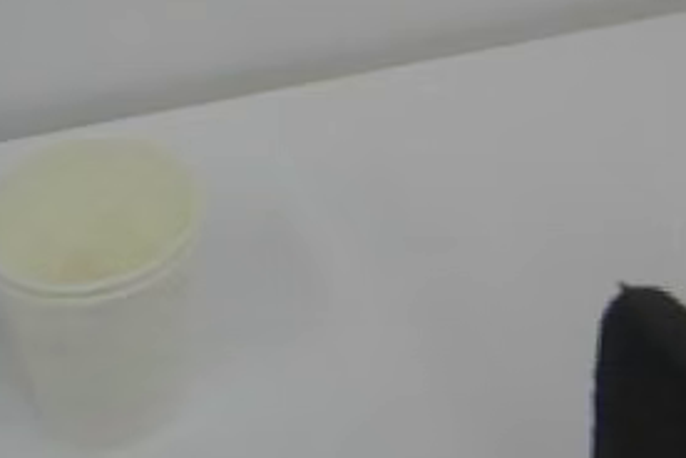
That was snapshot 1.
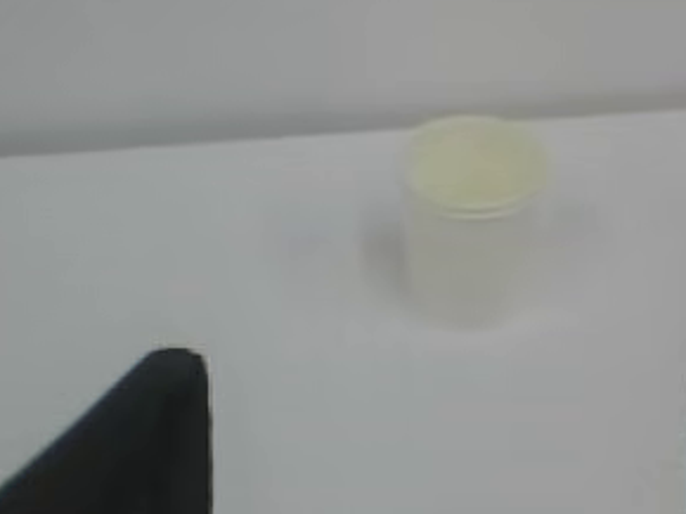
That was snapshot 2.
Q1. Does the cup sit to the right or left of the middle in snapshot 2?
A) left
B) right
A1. B

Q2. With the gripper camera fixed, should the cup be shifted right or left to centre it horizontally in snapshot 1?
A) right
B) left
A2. A

